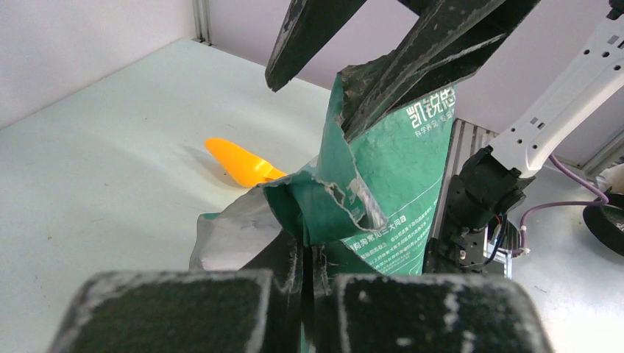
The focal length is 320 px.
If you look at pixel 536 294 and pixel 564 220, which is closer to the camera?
pixel 536 294

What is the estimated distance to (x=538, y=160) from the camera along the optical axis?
15.86 inches

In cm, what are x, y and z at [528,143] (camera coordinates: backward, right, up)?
(-39.9, 27.2, 4.3)

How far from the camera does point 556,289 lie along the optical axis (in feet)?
1.599

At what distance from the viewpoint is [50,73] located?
58.3cm

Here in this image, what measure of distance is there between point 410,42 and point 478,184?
407mm

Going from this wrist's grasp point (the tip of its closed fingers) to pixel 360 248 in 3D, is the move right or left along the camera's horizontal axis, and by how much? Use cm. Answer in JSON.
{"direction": "right", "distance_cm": 2.6}

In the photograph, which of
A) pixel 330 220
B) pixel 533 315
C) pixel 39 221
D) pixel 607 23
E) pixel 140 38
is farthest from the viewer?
pixel 140 38

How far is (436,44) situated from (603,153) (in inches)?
31.41

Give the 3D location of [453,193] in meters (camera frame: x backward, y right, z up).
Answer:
(-0.548, 0.242, -0.029)

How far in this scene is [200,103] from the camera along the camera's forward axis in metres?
0.671

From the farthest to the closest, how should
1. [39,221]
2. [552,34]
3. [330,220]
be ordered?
1. [552,34]
2. [39,221]
3. [330,220]

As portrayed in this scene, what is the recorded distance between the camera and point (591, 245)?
1.832ft

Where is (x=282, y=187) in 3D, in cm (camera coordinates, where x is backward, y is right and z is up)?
(-11.1, -1.1, -0.4)

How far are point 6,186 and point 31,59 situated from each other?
234 mm

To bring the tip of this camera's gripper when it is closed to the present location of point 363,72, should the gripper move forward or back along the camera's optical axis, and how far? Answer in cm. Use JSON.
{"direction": "back", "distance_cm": 2.6}

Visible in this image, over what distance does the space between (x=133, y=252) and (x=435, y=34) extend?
0.460 m

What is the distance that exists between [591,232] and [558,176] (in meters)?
0.143

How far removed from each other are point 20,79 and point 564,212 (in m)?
1.023

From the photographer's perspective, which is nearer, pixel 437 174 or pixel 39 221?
pixel 437 174

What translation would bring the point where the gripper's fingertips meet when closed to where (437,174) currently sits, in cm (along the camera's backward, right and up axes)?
(-4.1, 7.6, 2.0)

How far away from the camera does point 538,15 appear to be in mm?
577

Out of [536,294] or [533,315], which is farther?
[536,294]

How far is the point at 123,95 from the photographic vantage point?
0.650 m

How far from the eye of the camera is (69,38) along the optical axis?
590 mm

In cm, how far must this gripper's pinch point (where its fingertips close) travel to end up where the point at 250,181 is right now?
37.0

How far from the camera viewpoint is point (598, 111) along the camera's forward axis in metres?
0.630
